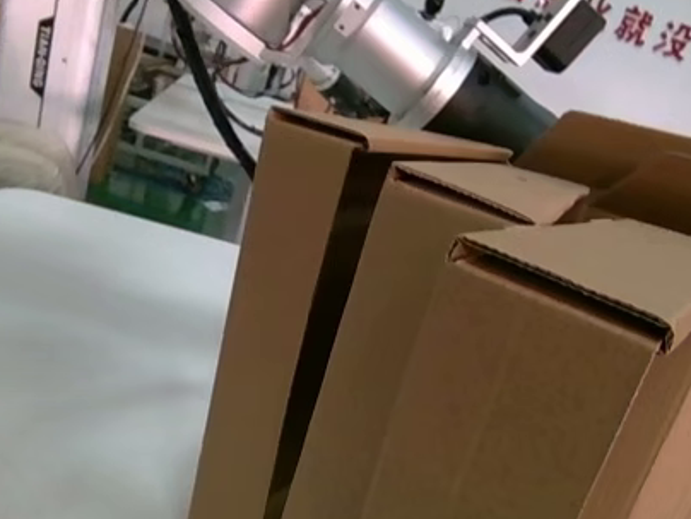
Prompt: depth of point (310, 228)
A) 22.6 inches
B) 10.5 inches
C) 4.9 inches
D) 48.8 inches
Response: B

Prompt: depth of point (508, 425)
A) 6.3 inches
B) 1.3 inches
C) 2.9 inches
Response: A

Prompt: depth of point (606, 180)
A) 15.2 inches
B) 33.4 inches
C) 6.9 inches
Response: A

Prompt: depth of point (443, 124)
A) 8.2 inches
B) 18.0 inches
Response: B

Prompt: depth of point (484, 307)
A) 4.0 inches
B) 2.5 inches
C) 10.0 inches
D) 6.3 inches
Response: D

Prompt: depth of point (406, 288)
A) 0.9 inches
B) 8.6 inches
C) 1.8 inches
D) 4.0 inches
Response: B

